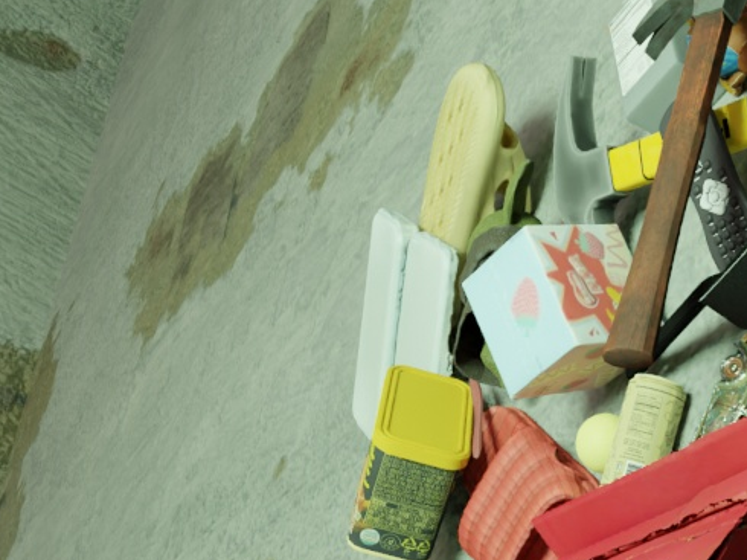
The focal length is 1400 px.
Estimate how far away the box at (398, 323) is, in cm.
122.0
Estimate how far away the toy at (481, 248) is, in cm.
108.1
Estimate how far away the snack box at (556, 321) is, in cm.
95.5
